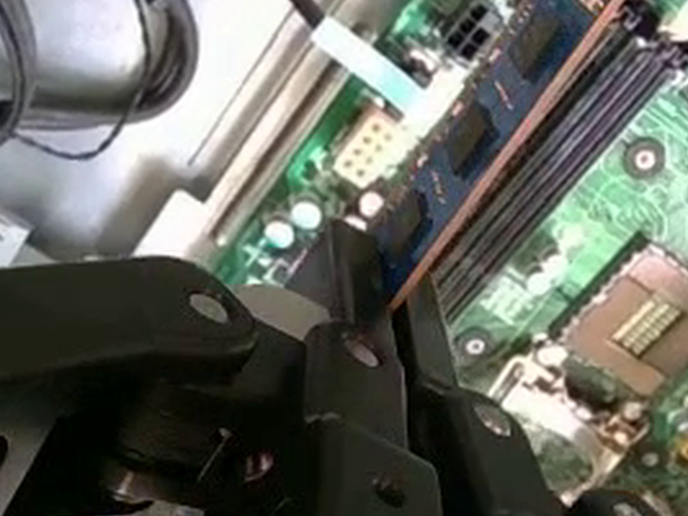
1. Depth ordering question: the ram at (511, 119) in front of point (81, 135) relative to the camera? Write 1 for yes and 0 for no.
1
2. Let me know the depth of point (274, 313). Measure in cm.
around 13.0 centimeters
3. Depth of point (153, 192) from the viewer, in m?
around 0.310 meters
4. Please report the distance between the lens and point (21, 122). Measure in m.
around 0.283 meters
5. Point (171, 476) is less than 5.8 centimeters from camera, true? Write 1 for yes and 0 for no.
0
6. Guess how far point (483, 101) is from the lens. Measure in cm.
around 14.8 centimeters
